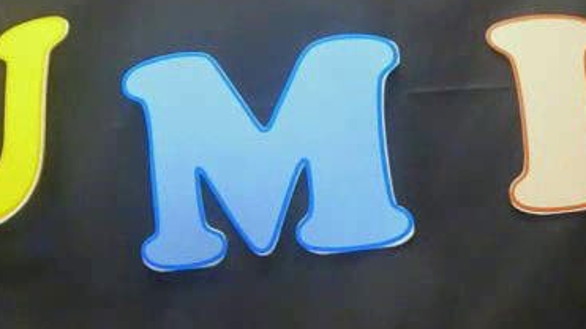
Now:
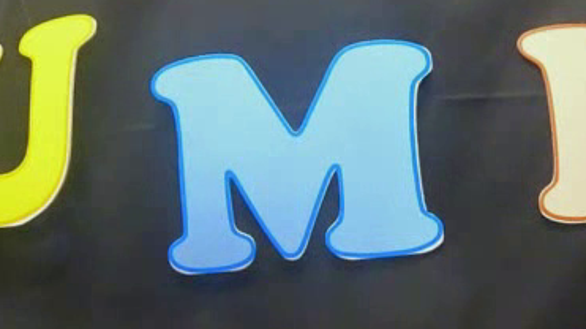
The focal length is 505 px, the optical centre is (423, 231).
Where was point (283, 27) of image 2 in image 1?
[251, 24]
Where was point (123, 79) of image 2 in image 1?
[96, 79]
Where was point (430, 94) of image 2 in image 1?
[398, 87]
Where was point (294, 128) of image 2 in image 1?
[263, 124]
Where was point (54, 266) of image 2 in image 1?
[31, 266]
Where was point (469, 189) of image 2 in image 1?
[440, 181]
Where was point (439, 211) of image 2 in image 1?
[410, 204]
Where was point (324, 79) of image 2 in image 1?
[292, 75]
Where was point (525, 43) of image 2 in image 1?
[493, 35]
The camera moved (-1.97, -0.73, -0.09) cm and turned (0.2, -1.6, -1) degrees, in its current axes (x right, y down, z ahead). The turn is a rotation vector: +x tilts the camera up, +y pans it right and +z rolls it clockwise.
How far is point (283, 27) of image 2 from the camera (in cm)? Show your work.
Match in image 1: (251, 24)
Lens distortion: too large to triangulate
Depth: about 55.5 cm
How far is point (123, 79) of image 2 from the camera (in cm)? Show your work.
Match in image 1: (96, 79)
Lens distortion: too large to triangulate
Depth: about 52.3 cm
